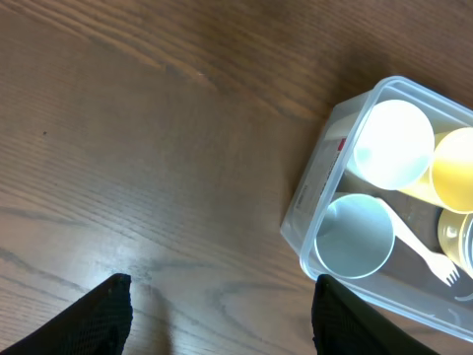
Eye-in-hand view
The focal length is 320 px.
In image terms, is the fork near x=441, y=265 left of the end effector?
no
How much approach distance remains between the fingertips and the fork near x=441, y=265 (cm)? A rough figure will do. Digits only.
23
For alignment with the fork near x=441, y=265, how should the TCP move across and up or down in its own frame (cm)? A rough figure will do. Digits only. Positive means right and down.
[27, 19]
